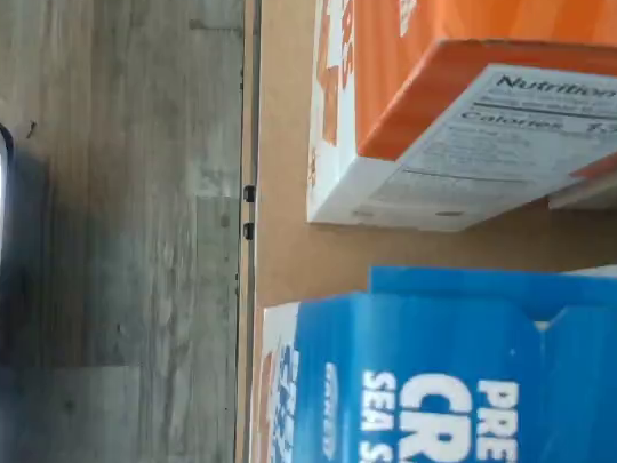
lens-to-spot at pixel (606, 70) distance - 5 inches
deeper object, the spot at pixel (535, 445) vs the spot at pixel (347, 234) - the spot at pixel (347, 234)
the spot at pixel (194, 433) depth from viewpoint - 39 inches
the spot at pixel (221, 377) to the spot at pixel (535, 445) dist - 36 inches
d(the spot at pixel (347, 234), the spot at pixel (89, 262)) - 30 inches
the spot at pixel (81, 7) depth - 42 inches
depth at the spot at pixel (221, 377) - 39 inches
